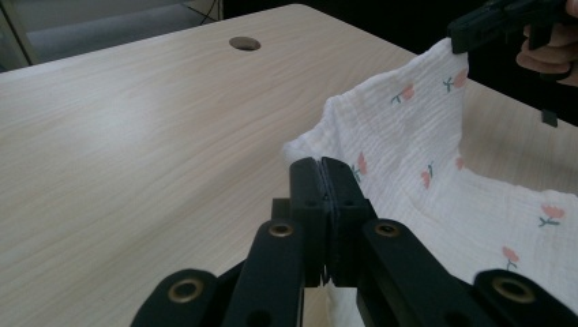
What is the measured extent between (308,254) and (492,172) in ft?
1.144

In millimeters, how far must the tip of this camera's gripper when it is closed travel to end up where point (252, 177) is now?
168

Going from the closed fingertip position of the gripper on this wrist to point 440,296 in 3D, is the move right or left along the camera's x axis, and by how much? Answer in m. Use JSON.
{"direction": "right", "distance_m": 0.017}

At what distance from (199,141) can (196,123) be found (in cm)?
2.9

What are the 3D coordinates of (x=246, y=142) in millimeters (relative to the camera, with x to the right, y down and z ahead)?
(-45, -22, 307)

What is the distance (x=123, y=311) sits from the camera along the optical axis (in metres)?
0.183

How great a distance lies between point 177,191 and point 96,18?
58.28 inches

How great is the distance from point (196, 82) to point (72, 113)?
13.5 cm

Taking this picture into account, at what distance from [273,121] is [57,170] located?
0.206 metres

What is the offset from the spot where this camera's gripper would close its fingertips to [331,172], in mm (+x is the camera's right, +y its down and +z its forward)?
(5, -5, -13)

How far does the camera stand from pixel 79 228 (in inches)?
8.48

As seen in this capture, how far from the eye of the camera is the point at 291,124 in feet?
1.115

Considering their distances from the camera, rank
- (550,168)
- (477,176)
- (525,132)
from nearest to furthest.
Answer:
(477,176) < (550,168) < (525,132)

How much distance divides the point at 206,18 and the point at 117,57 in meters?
1.711

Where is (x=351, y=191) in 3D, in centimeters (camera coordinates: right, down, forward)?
(1.8, 0.8, 8.7)

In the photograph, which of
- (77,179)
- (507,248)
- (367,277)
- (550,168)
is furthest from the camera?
(550,168)

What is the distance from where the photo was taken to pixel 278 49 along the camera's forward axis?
467mm

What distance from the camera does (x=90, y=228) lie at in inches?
8.53

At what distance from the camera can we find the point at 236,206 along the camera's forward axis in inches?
9.86

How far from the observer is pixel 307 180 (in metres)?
0.094

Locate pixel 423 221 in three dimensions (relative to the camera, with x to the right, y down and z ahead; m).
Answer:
(0.120, 0.052, 0.265)

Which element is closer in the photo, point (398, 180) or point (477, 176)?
point (398, 180)

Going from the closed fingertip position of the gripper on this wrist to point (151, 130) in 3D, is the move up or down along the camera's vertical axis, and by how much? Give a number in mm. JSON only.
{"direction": "up", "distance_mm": 41}

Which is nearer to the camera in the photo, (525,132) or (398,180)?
(398,180)

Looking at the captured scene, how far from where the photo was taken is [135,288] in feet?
0.636

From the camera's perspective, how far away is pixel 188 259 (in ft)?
0.698

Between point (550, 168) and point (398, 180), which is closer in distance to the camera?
point (398, 180)
